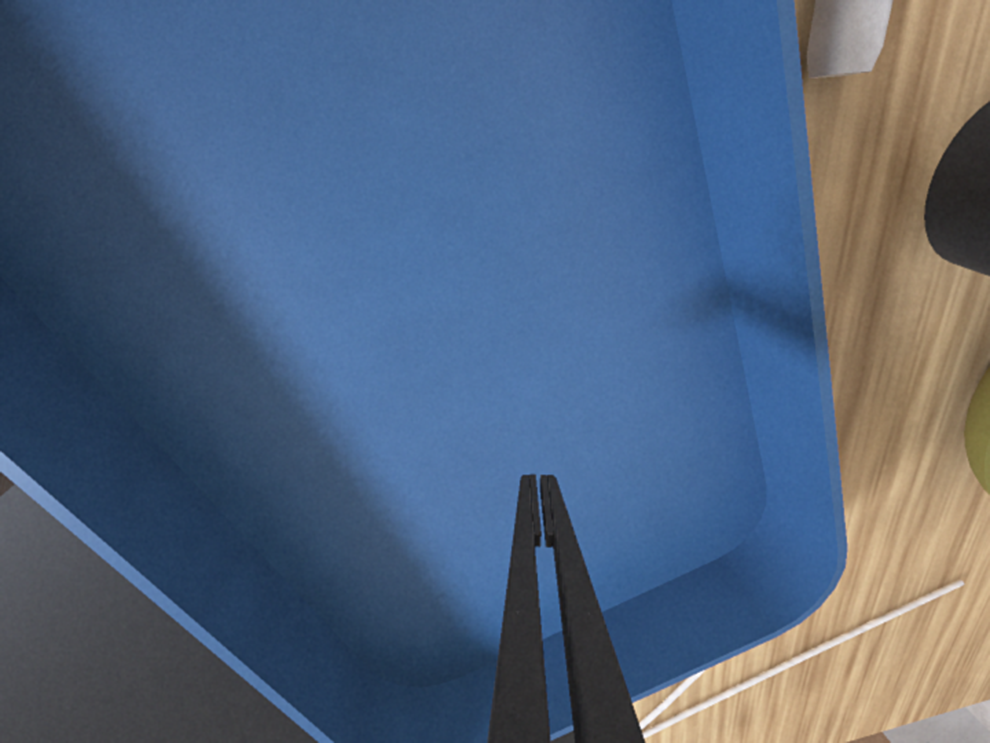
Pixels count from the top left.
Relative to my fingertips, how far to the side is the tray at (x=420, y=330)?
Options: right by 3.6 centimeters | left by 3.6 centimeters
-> left by 3.6 centimeters
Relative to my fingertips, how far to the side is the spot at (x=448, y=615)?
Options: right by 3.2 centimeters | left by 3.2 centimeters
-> left by 3.2 centimeters
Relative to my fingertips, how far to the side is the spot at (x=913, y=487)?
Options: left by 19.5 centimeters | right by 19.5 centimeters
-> right by 19.5 centimeters
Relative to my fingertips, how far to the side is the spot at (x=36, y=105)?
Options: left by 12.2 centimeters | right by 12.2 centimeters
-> left by 12.2 centimeters
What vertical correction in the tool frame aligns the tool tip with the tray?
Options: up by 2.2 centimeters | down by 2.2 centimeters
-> up by 2.2 centimeters
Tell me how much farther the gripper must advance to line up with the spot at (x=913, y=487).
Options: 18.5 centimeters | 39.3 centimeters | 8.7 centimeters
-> 8.7 centimeters
